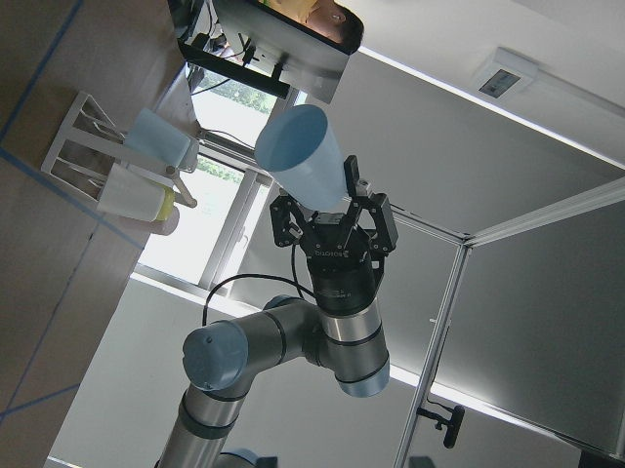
(1) Hey, how wide's the white cup @ (x=298, y=150)? Tell me briefly.
Solution: About 7.5 cm across.
